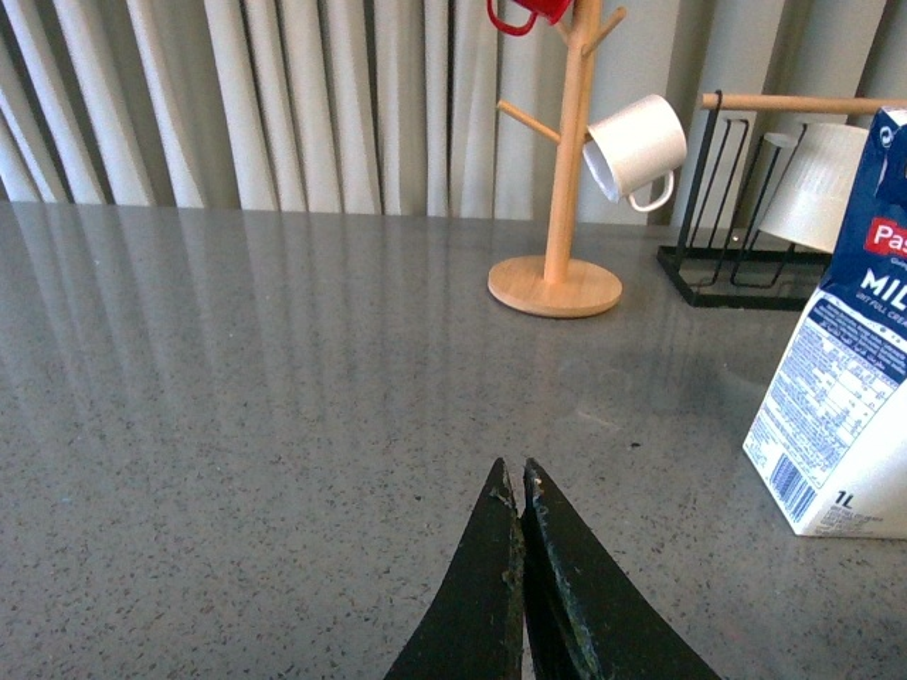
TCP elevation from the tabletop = 15 centimetres
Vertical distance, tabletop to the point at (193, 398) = 0 centimetres
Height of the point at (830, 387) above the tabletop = 7 centimetres
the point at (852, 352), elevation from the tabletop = 9 centimetres
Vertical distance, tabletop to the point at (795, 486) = 2 centimetres
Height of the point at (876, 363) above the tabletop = 10 centimetres
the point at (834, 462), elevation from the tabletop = 5 centimetres
